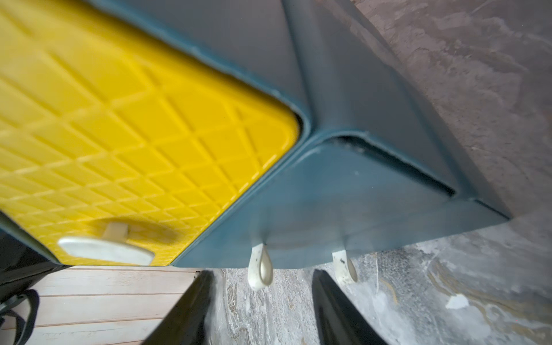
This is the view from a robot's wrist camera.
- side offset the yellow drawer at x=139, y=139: Left: 1 inch.
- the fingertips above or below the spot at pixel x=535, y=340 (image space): Above.
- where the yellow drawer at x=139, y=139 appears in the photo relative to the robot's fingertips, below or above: Above.
